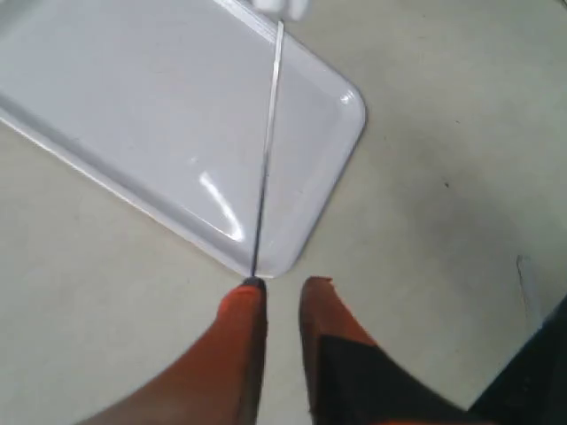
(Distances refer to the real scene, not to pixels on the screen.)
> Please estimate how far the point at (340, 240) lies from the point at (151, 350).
6.3 inches
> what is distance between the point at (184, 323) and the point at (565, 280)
14.8 inches
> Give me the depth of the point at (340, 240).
13.7 inches
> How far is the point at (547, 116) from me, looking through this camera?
19.9 inches
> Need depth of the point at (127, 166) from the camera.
11.7 inches
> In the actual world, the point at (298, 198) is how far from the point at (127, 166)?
5.1 inches
